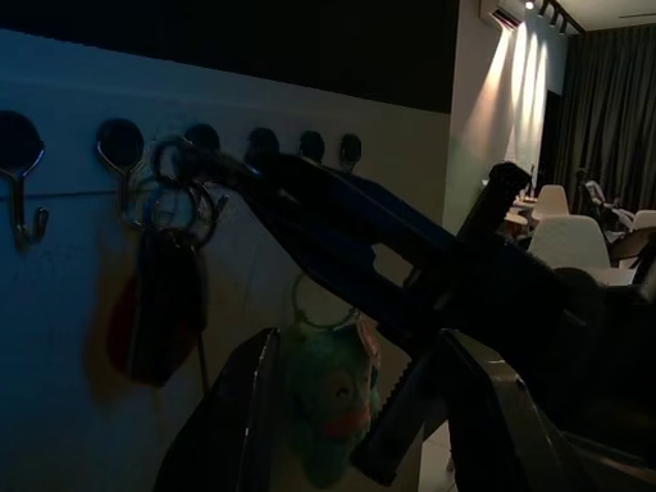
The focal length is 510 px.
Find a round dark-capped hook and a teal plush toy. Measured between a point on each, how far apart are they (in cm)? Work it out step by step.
Round dark-capped hook: pixel (8, 144), depth ≈ 17.4 cm
Teal plush toy: pixel (329, 361), depth ≈ 31.2 cm
Offset across the image ≈ 14.9 cm
Depth offset = 31.2 − 17.4 = 13.8 cm
Total distance = √(offset across the image² + depth offset²) = √(14.9² + 13.8²) = 20.3 cm
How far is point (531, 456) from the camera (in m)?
0.072
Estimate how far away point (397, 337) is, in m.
0.162
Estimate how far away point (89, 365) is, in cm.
21.2
